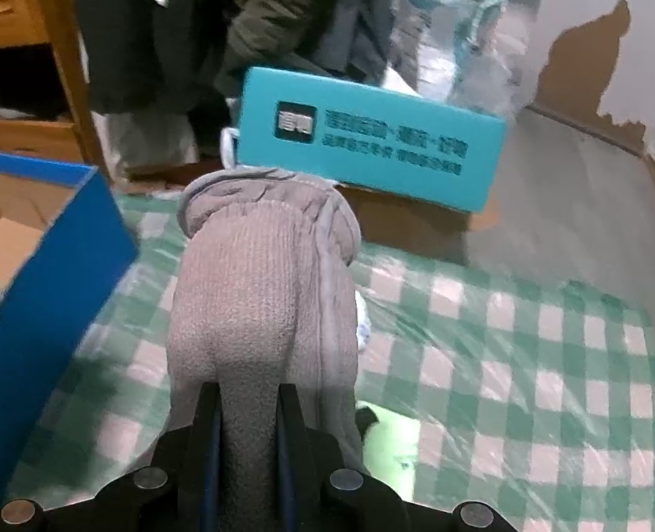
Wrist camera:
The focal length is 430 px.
the open box near (0, 229) vs the surface at (87, 451), which is further away
A. the surface at (87, 451)
B. the open box near (0, 229)
B
Depth ordering question: the grey sock near (257, 284) in front of the surface at (84, 97) relative to the camera?
A. Yes
B. No
A
The surface at (554, 13) closer than 50cm to the lens?
A. No
B. Yes
A
Is it the surface at (100, 310) or the surface at (473, 245) that's farther from the camera?
A. the surface at (473, 245)
B. the surface at (100, 310)
A
